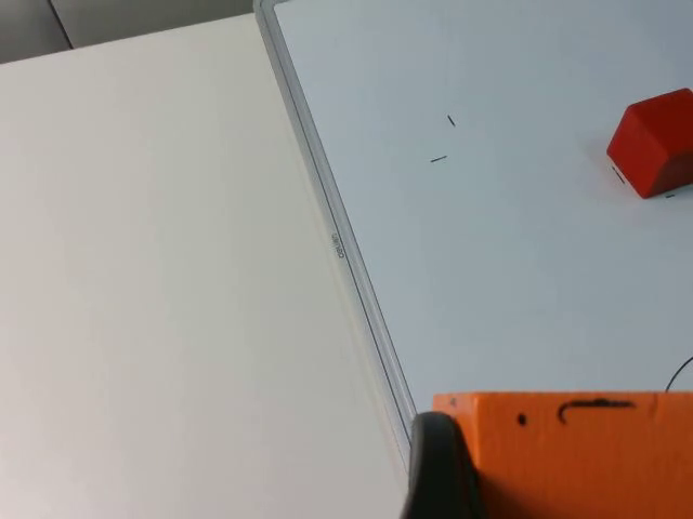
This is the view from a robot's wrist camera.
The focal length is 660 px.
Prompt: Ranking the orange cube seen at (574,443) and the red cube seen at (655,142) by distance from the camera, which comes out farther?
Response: the red cube

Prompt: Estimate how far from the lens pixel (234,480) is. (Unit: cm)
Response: 40.5 cm

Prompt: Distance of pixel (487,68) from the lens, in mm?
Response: 572 mm

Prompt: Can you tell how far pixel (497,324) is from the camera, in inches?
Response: 17.5 in

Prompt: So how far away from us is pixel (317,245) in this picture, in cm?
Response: 49.1 cm

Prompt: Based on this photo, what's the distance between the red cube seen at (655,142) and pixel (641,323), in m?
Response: 0.125 m

